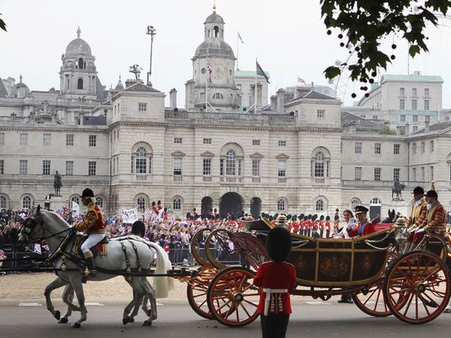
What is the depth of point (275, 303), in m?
11.18
